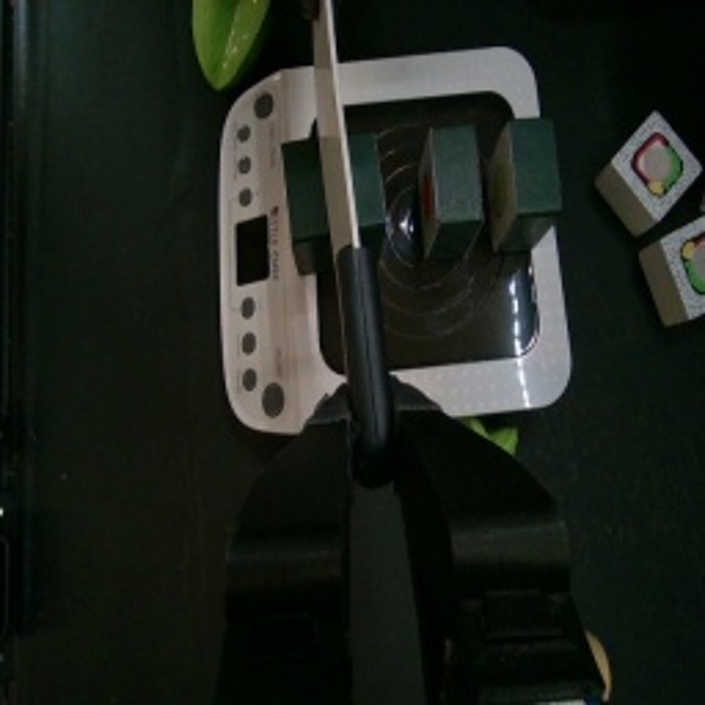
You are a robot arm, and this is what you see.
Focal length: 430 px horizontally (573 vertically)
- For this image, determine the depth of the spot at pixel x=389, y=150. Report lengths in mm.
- 252 millimeters
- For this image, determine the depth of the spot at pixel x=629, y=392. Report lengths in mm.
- 248 millimeters
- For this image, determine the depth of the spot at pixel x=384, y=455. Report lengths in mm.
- 116 millimeters
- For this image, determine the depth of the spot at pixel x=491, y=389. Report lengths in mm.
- 222 millimeters
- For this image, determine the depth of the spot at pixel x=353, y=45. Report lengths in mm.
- 295 millimeters
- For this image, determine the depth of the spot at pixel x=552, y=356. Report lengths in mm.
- 223 millimeters
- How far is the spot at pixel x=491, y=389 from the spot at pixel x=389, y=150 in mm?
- 118 millimeters
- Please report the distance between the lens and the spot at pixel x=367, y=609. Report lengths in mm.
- 233 millimeters
